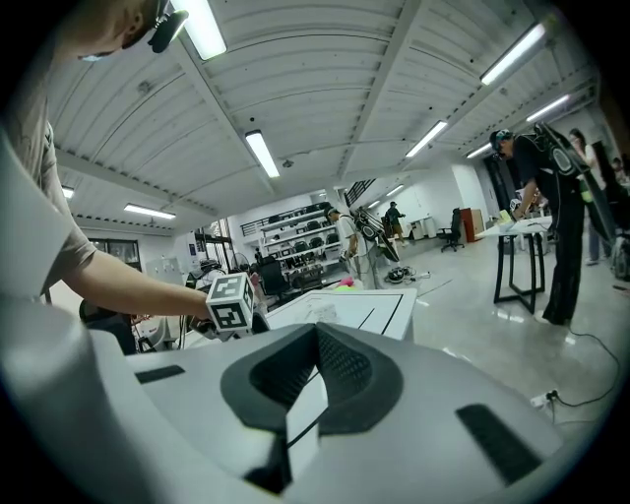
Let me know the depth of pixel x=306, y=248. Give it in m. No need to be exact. 3.5
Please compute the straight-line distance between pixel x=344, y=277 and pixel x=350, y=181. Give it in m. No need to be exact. 2.6
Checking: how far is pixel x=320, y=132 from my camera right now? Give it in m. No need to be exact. 2.1
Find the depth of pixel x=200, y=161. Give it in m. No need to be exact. 1.9
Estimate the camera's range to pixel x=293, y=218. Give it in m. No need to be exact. 3.5
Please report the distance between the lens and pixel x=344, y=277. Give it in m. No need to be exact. 3.5
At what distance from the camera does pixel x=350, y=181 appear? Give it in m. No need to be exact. 3.9
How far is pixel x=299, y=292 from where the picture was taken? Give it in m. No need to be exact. 3.3
